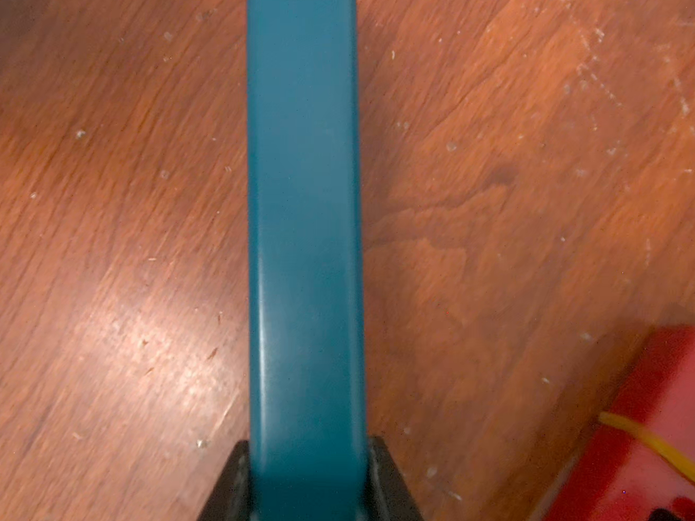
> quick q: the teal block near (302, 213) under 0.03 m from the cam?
no
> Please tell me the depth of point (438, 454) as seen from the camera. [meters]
0.113 m
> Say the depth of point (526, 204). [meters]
0.123 m
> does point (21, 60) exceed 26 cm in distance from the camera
no
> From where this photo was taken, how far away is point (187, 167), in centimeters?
11.4 cm
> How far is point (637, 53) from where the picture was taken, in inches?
5.1 in
